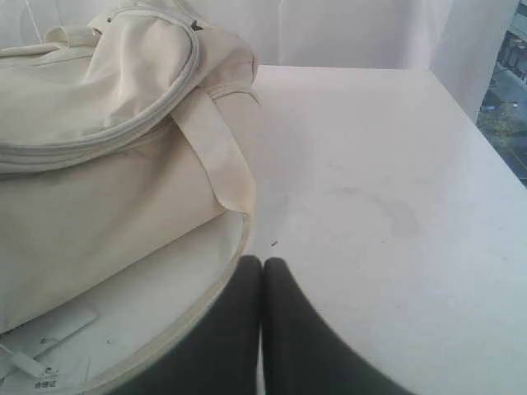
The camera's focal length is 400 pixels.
Does the TCP fall short of the label @ (x=45, y=354) after 48 millimeters along its heading? (yes/no)
Answer: yes
In the gripper's frame, where vertically is the label @ (x=45, y=354) compared with the gripper's line of pointing?
Answer: According to the wrist camera, the label @ (x=45, y=354) sits relative to the claw's center line at 134 millimeters down.
If you want to line up with the label @ (x=45, y=354), is it a left or a right move?
Answer: Measured against the claw, the label @ (x=45, y=354) lies left.
